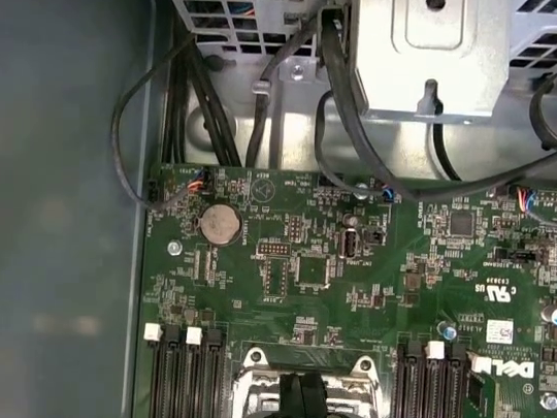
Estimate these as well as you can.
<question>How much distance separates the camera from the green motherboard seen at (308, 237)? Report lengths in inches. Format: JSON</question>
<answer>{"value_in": 8.3}</answer>
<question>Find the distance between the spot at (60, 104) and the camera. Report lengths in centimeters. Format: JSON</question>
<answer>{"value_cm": 13.7}</answer>
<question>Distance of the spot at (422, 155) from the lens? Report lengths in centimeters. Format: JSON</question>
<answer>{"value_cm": 22.4}</answer>
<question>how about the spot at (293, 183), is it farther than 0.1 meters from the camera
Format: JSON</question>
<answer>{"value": true}</answer>
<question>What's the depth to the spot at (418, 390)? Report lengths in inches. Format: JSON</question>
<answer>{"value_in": 7.9}</answer>
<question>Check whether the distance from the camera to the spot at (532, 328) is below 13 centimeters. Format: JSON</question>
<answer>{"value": false}</answer>
